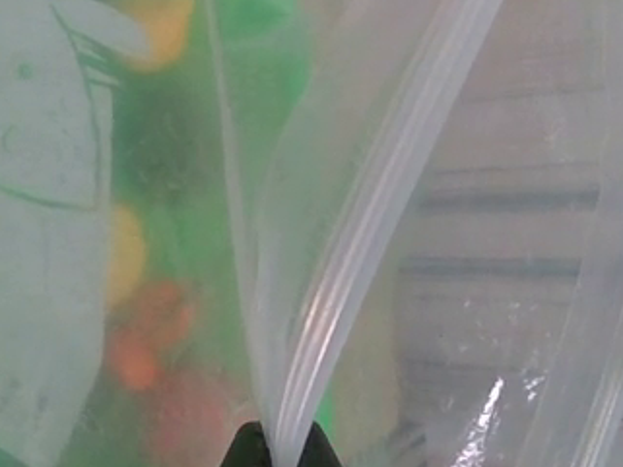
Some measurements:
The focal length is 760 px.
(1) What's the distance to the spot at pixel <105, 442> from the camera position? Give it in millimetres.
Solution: 407 millimetres.
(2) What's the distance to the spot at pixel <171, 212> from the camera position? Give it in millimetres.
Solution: 429 millimetres.
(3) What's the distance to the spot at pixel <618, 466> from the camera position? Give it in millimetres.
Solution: 769 millimetres.
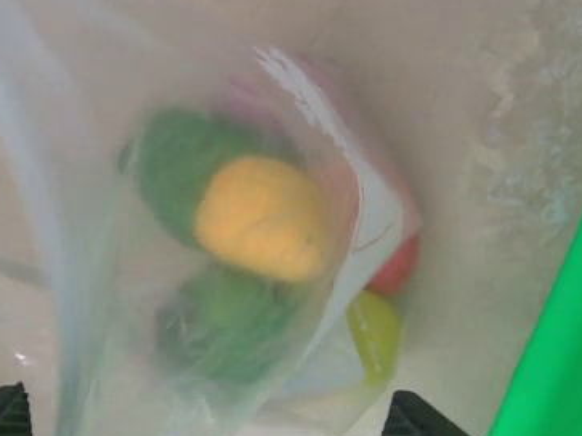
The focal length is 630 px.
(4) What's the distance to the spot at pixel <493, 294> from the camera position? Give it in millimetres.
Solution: 347 millimetres.
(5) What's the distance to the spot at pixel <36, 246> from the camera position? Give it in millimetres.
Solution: 449 millimetres.
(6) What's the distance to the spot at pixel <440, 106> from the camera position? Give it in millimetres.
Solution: 366 millimetres.
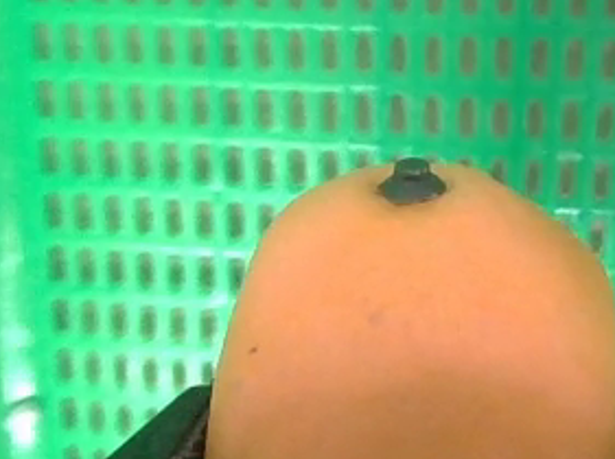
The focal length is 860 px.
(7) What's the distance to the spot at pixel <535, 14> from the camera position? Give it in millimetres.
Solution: 154 millimetres.
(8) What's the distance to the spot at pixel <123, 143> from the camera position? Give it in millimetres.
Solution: 181 millimetres.
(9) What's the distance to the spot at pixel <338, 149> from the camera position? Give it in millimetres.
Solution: 171 millimetres.
